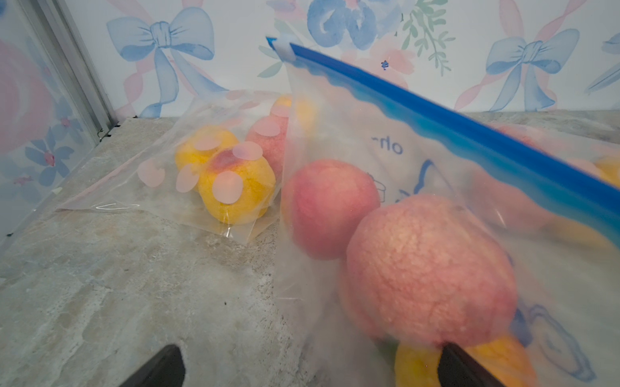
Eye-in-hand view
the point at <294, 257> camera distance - 22.4 centimetres
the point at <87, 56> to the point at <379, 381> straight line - 51.9 centimetres
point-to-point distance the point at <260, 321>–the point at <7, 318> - 17.8 centimetres
